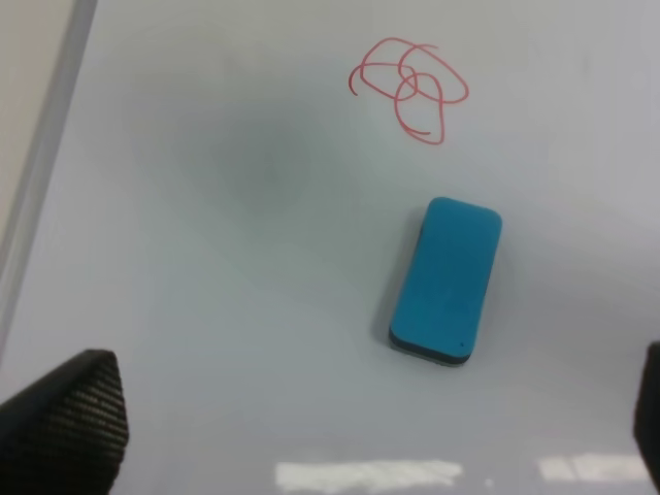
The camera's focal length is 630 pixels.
Q: What is the depth value of the red notes?
A: 0.188 m
B: 0.302 m
C: 0.117 m
D: 0.485 m
A: D
Q: For this image, determine the depth of the whiteboard.
A: 0.629 m
B: 0.413 m
A: B
Q: I need the width of the eraser.
A: 0.050 m
B: 0.033 m
A: A
